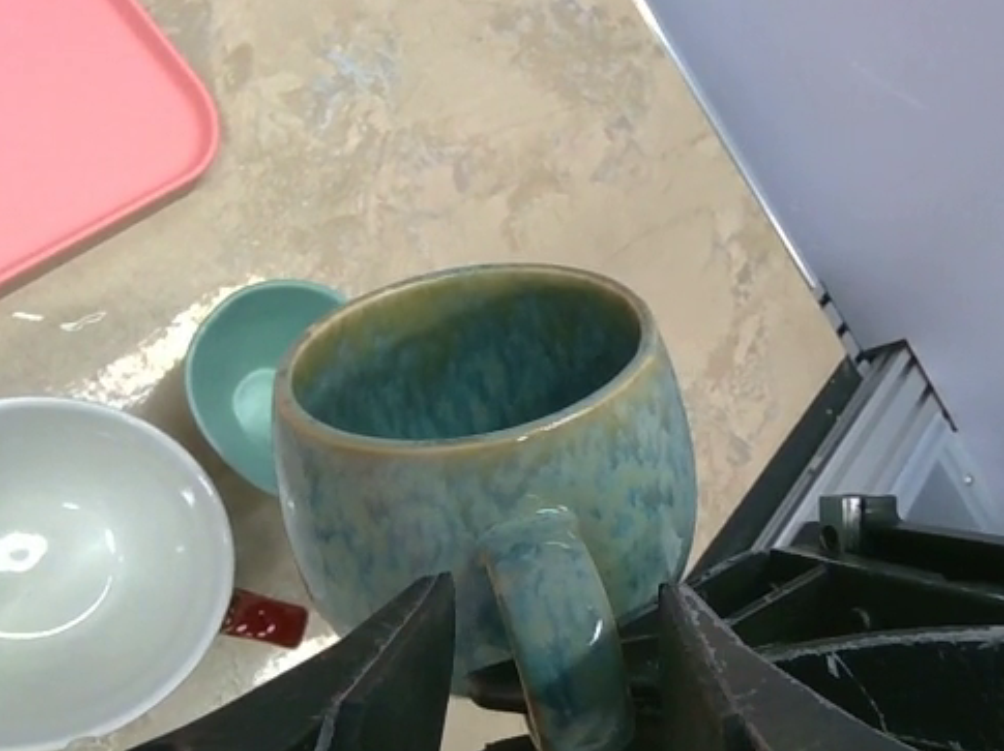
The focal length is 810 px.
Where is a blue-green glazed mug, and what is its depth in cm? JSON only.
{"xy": [485, 445], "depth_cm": 15.6}
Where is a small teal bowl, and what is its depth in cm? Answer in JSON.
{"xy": [249, 389], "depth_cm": 36.4}
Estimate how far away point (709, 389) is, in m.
0.543
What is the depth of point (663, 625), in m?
0.131
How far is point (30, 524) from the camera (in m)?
0.310
